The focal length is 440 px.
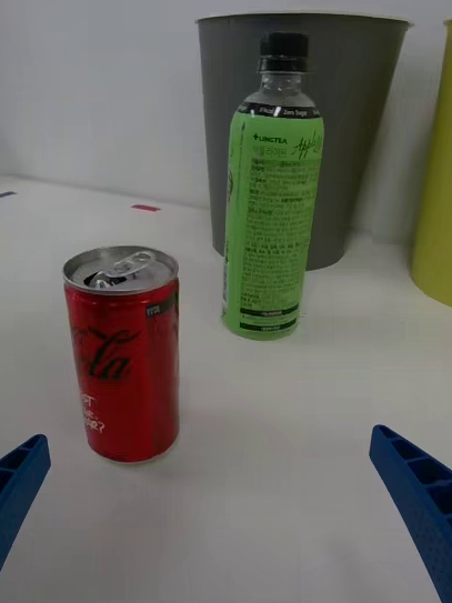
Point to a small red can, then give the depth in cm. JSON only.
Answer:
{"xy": [122, 369], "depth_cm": 19.2}

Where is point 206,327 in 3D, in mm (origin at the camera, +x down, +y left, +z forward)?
(21, 17, 356)

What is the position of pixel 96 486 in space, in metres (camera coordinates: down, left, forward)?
(0.093, 0.065, 0.212)

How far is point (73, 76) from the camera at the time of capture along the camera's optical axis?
66.9cm

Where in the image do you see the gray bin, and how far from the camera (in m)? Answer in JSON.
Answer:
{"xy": [357, 127], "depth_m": 0.402}

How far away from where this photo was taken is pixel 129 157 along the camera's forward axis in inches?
27.01

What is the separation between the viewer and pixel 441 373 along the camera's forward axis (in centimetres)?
31.6

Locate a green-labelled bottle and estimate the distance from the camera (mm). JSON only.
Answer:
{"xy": [270, 188], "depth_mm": 284}

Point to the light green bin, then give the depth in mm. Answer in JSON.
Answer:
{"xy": [451, 172], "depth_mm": 377}

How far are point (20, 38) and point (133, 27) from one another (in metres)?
0.217

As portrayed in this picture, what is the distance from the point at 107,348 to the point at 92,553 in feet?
0.293

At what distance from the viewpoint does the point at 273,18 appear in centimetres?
34.5

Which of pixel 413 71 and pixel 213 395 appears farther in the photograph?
pixel 413 71

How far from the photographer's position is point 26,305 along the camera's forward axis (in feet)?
1.225

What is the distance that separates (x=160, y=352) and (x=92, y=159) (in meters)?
0.611

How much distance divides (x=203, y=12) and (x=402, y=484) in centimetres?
59.7

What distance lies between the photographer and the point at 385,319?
1.256 ft

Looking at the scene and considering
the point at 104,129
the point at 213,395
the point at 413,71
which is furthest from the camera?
the point at 104,129

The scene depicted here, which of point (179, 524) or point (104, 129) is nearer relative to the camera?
point (179, 524)

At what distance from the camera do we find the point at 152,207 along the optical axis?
0.665 meters

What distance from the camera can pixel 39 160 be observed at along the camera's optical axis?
2.514ft
